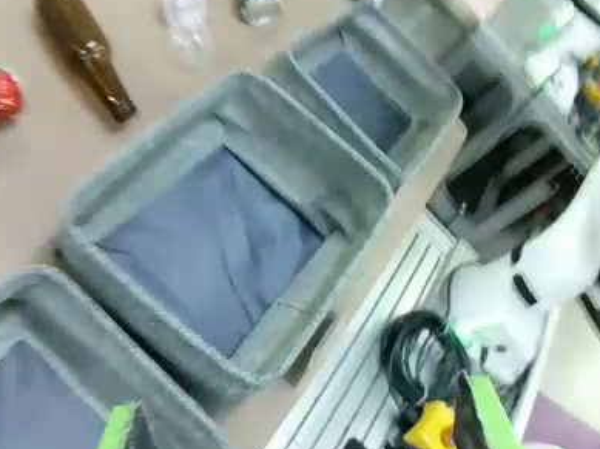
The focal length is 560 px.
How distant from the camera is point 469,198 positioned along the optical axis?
2208 mm

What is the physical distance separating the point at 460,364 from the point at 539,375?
169 millimetres

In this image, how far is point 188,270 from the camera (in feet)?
1.757

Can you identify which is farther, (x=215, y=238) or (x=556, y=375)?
(x=556, y=375)

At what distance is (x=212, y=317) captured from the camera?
1.721 ft

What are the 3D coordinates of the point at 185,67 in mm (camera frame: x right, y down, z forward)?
(-141, -198, 671)

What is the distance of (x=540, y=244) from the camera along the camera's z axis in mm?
799

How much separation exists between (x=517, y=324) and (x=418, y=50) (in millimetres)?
463

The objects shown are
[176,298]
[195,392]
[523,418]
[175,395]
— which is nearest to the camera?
[175,395]

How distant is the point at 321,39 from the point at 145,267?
1.474 feet

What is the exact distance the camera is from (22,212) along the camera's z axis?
474 mm

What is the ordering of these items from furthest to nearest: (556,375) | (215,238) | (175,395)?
1. (556,375)
2. (215,238)
3. (175,395)

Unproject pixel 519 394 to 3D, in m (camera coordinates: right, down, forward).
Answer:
(0.377, 0.285, 0.878)

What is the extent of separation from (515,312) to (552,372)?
182 mm

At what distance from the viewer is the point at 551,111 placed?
65.73 inches

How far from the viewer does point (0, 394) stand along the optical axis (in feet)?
1.275

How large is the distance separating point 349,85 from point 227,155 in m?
0.278

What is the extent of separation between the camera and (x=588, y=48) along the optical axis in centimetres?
167.9

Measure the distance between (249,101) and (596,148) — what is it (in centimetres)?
153.7

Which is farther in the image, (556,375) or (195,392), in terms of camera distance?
(556,375)

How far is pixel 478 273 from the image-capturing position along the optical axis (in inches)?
35.12

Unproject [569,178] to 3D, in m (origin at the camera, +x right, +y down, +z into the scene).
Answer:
(0.950, -0.172, 1.815)
